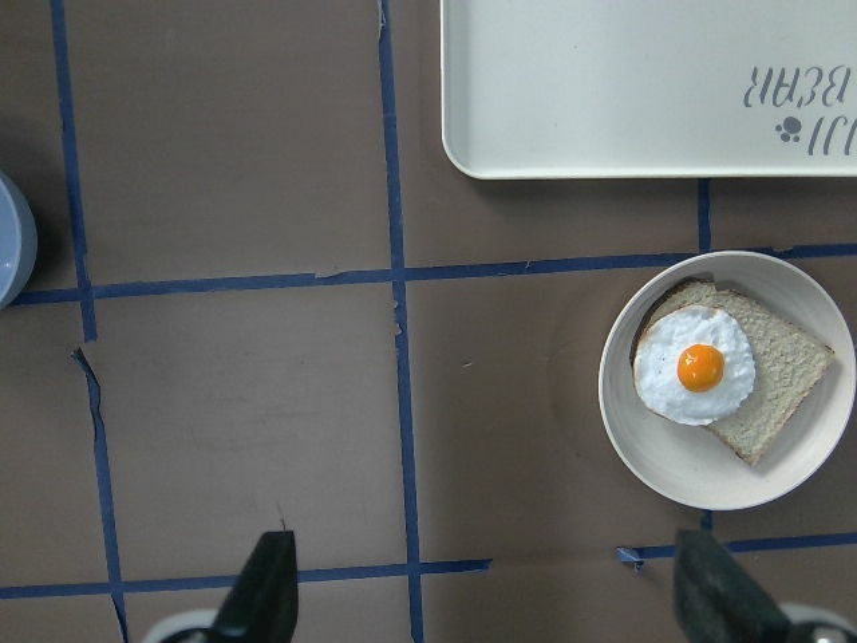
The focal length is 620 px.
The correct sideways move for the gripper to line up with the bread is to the right.
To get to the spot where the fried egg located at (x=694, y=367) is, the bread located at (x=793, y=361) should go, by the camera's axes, 8.3cm to the left, 0.4cm down and 1.6cm back.
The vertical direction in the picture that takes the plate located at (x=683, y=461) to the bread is up.
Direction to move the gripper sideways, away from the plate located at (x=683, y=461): left.
